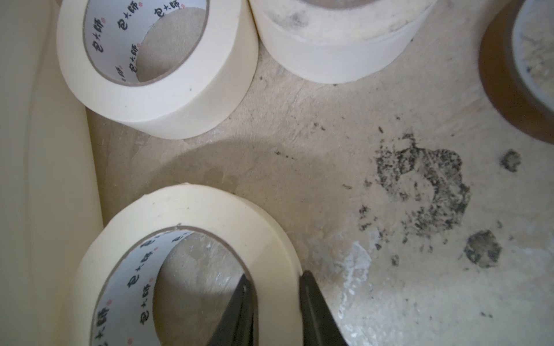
At which pixel can you see the box wall, and how far away, in centimetres? Write 'None' for anything that's not in the picture.
=> 44,179, 10.2 centimetres
Guess how far point 81,226 is from the lens. I need it in centimetres.
=> roughly 11.6 centimetres
